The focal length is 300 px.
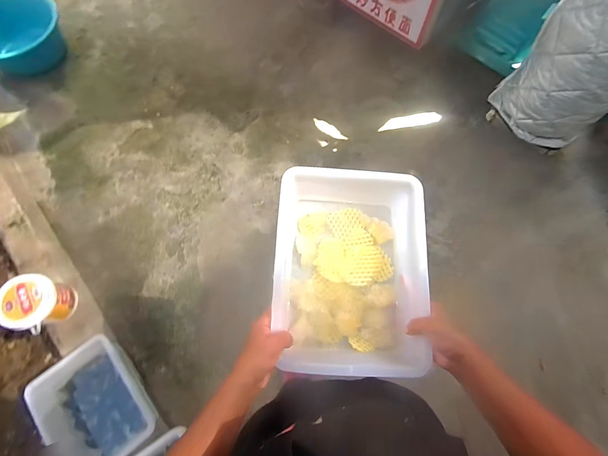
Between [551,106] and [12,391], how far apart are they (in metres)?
2.220

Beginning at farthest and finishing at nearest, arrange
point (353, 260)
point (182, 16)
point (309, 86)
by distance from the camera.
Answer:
1. point (182, 16)
2. point (309, 86)
3. point (353, 260)

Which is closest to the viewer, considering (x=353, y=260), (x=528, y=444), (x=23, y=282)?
(x=528, y=444)

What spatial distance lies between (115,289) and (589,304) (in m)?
1.946

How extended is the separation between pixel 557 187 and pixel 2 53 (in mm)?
3075

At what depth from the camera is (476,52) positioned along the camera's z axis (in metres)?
1.477

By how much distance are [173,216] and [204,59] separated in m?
0.957

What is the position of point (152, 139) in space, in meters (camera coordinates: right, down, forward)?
(-0.771, -0.452, 1.532)

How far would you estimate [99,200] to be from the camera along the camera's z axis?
140.4cm

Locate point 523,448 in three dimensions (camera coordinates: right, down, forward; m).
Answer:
(0.253, 0.254, 0.346)

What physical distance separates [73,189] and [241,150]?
80.4 centimetres

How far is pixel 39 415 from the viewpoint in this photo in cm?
92.4

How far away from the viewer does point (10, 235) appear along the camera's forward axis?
3.728ft

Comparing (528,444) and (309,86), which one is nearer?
(528,444)

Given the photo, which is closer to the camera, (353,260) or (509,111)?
(353,260)

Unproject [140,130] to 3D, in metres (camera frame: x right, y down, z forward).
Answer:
(-0.838, -0.503, 1.548)

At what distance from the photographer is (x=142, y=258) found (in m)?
1.295

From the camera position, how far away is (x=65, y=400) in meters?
0.956

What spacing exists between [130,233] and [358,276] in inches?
47.19

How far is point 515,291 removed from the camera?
1.236 m

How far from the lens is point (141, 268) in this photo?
1.276m

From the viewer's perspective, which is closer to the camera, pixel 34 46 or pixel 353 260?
pixel 353 260

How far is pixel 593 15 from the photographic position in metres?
0.875
